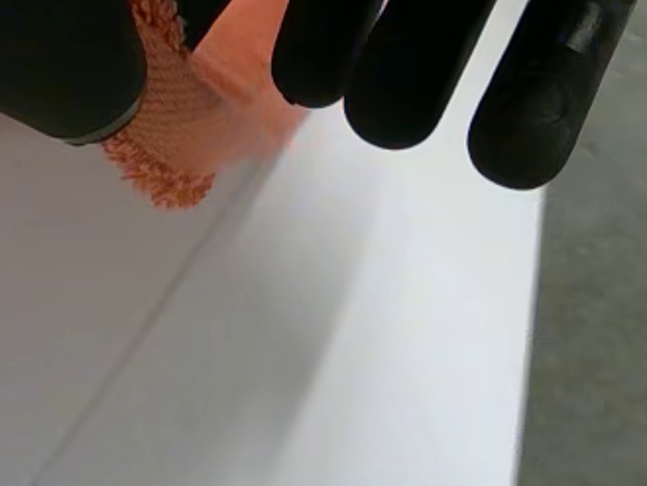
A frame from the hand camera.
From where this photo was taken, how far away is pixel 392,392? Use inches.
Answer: Around 10 in
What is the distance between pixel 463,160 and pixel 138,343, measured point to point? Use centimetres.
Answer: Around 20 cm
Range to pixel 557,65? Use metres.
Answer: Around 0.11 m
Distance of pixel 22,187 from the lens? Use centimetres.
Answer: Around 19 cm
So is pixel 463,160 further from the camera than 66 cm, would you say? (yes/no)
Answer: No
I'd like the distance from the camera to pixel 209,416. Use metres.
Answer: Around 0.20 m
